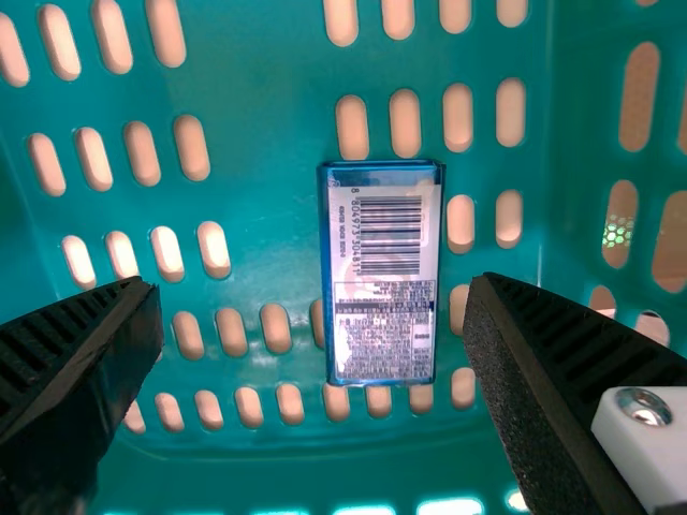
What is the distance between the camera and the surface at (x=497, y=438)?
18.0 cm

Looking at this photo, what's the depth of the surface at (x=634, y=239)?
11.5 cm

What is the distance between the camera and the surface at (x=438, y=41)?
13.3 cm

